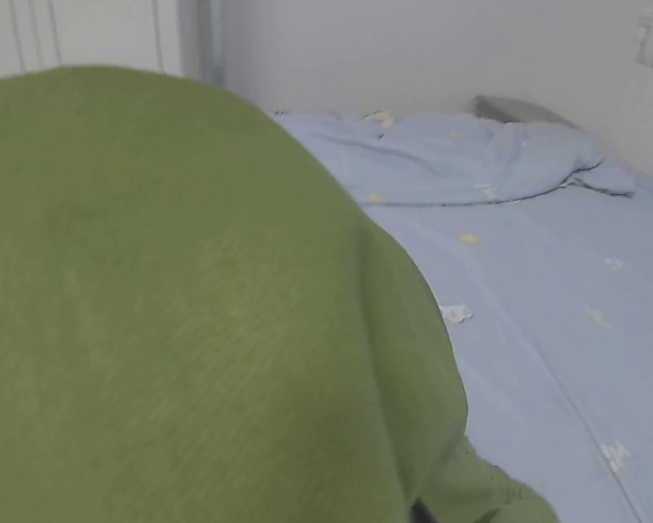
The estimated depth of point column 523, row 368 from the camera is 37.7 cm.
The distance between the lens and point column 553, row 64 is 157.4 cm.
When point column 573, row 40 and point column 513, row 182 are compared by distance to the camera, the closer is point column 513, row 182.
